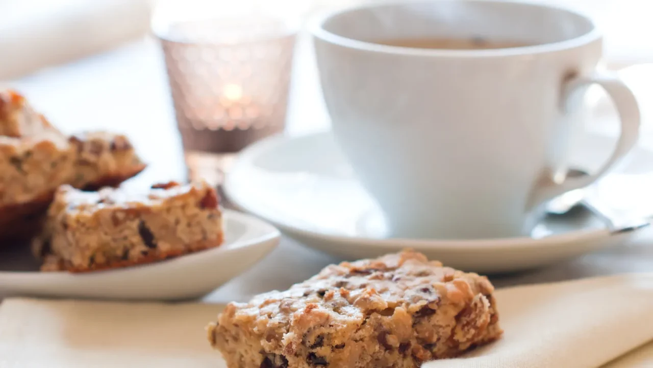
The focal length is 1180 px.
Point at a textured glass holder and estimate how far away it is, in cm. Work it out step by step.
Pixel: (228, 79)
Edges: (214, 151), (240, 19)
Size in the image = sqrt((240 - 214)**2 + (151 - 19)**2) = 135 px
Real size ~ 5.5 cm
Distance = focal length * real size / size in the image = 1180 * 5.5 / 135 = 48.1 cm
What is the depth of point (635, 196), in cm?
43.7
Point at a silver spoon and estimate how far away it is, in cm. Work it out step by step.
Pixel: (595, 207)
Edges: (561, 195), (647, 225)
Size in the image = sqrt((647 - 561)**2 + (225 - 195)**2) = 91 px
Real size ~ 3.3 cm
Distance = focal length * real size / size in the image = 1180 * 3.3 / 91 = 42.8 cm
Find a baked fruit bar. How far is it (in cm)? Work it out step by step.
Pixel: (361, 316)
Edges: (209, 335), (494, 300)
Size in the image = sqrt((494 - 209)**2 + (335 - 300)**2) = 287 px
Real size ~ 7.6 cm
Distance = focal length * real size / size in the image = 1180 * 7.6 / 287 = 31.2 cm
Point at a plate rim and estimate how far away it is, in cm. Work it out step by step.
Pixel: (396, 241)
Edges: (223, 185), (611, 234)
Size in the image = sqrt((611 - 223)**2 + (234 - 185)**2) = 391 px
Real size ~ 12.3 cm
Distance = focal length * real size / size in the image = 1180 * 12.3 / 391 = 37.1 cm
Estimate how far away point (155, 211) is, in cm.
35.8
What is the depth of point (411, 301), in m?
0.32
